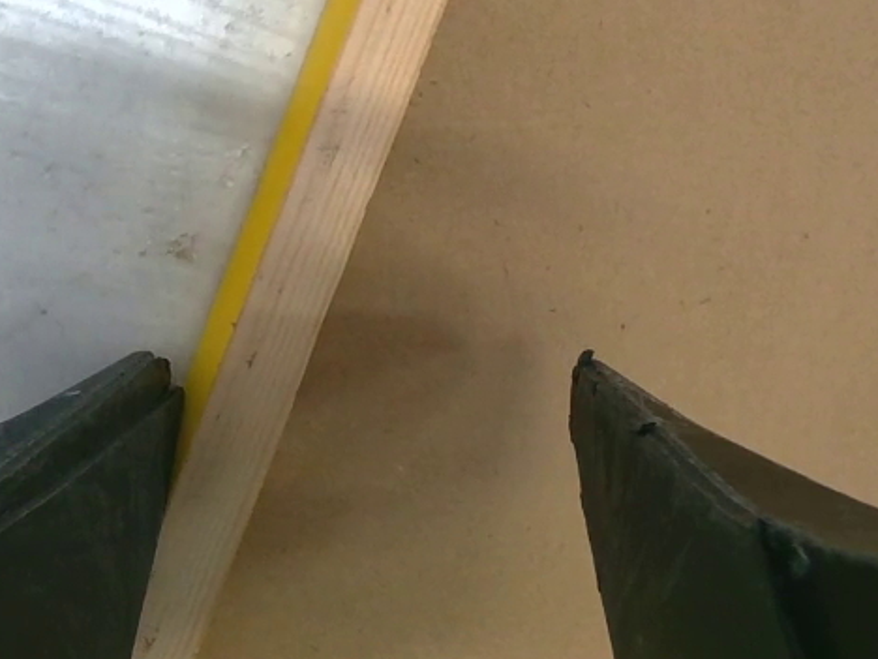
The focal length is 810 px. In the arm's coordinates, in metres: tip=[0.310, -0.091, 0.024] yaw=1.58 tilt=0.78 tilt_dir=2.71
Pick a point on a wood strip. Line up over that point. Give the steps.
Wood strip: pixel (366, 92)
Where the gripper would land: (346, 352)
Error right in the picture ≈ 0.002 m
Error up in the picture ≈ 0.051 m
Picture right, in the arm's axes = (cos(yaw), sin(yaw)) = (cos(1.58), sin(1.58)) = (-0.009, 1.000)
Picture up, in the arm's axes = (-sin(yaw), cos(yaw)) = (-1.000, -0.009)
Move = error right × picture right + error up × picture up = 0.002 × (-0.009, 1.000) + 0.051 × (-1.000, -0.009) = (-0.051, 0.002) m
Goal = tip + move = (0.310, -0.091) + (-0.051, 0.002) = (0.259, -0.089) m
Distance to move = √((-0.051)² + 0.002²) = 0.051 m
Already lined up (within 0.02 m)? 0.051 ≥ 0.02, so no
